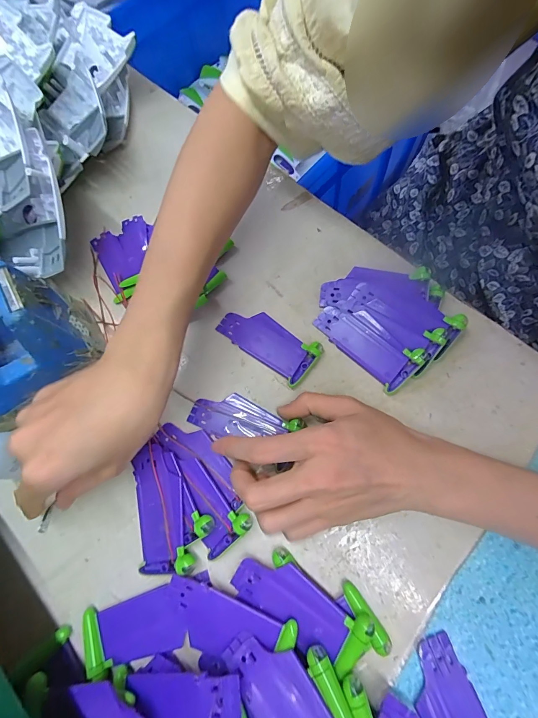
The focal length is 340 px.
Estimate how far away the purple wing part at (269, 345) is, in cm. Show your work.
Edge pixels: (226, 314), (306, 374)
True size ≈ 8.7 cm
Apparent size = √((306 - 226)² + (374 - 314)²) = 100 px
Depth = focal length · true size / apparent size = 340 · 8.7 / 100 = 29.6 cm
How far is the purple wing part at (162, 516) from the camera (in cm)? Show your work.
Edge pixels: (155, 442), (164, 574)
True size ≈ 9.9 cm
Apparent size = √((164 - 155)² + (574 - 442)²) = 132 px
Depth = focal length · true size / apparent size = 340 · 9.9 / 132 = 25.5 cm
